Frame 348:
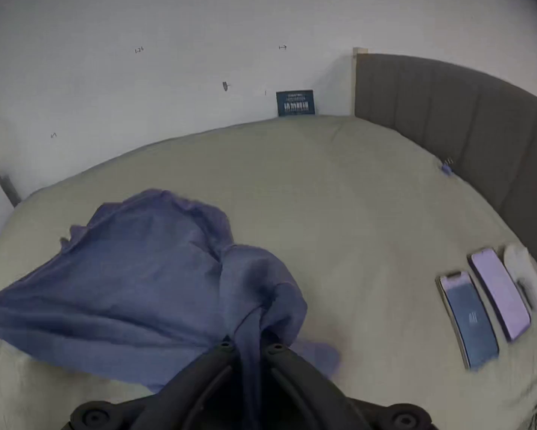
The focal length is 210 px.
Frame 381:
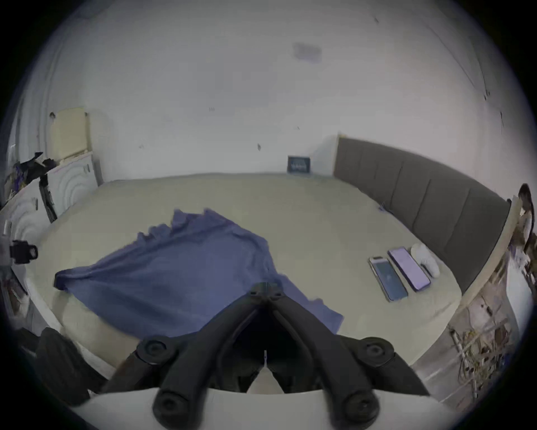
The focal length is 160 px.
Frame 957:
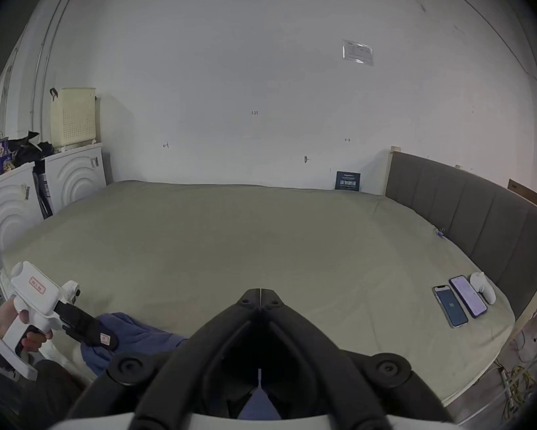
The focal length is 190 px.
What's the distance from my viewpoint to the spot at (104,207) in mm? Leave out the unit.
728
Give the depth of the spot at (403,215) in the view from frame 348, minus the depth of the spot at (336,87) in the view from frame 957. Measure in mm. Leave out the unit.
-625
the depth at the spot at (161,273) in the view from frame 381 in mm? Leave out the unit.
285
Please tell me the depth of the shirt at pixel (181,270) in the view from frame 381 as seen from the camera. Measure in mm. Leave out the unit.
304
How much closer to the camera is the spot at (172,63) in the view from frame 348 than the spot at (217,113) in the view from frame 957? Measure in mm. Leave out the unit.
330
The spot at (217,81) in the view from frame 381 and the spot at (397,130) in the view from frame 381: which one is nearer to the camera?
spot at (217,81) in the view from frame 381
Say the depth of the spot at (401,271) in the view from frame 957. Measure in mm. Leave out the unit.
435
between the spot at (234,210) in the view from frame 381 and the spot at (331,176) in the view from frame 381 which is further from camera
spot at (331,176) in the view from frame 381
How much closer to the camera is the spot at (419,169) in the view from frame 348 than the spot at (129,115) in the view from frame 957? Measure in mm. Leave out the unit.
617
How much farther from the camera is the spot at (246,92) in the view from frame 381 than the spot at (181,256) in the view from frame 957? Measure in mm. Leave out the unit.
388
